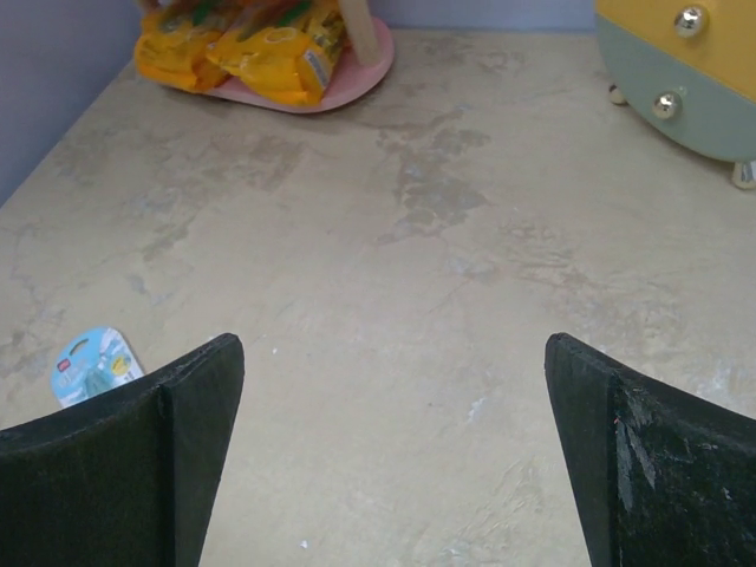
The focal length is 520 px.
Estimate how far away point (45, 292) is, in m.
0.568
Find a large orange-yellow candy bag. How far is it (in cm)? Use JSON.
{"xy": [169, 53], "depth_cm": 63.5}
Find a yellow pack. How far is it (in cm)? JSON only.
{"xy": [284, 53], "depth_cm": 53.5}
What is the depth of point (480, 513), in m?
0.362
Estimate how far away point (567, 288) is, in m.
0.435
